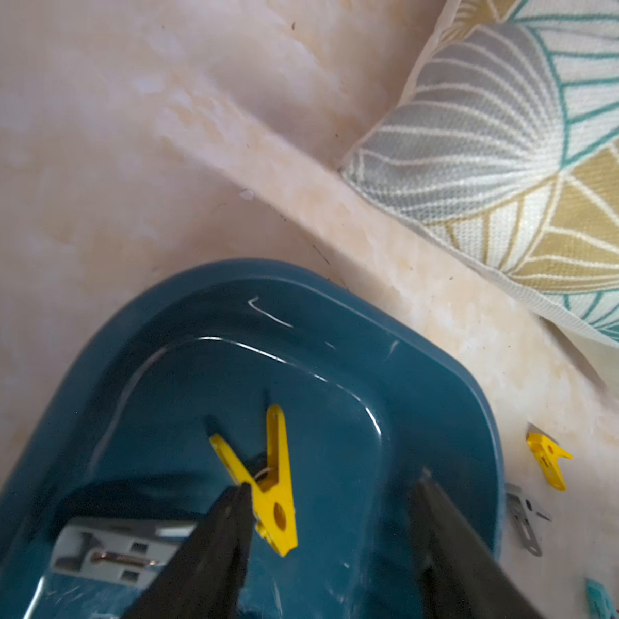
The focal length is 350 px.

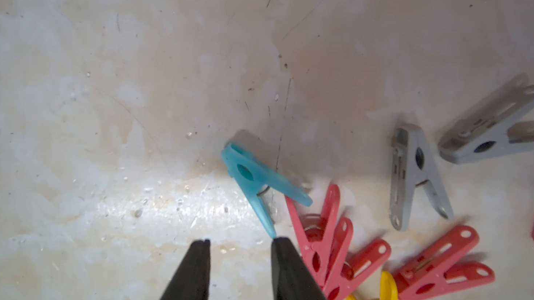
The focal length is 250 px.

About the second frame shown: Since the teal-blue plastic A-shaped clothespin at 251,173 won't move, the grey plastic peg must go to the left in the image to meet it.
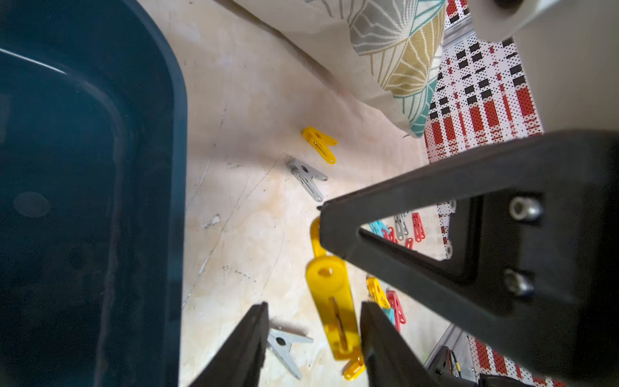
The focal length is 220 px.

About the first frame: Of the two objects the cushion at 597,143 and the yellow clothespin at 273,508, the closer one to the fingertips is the yellow clothespin.
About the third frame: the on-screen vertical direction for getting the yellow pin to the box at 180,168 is up
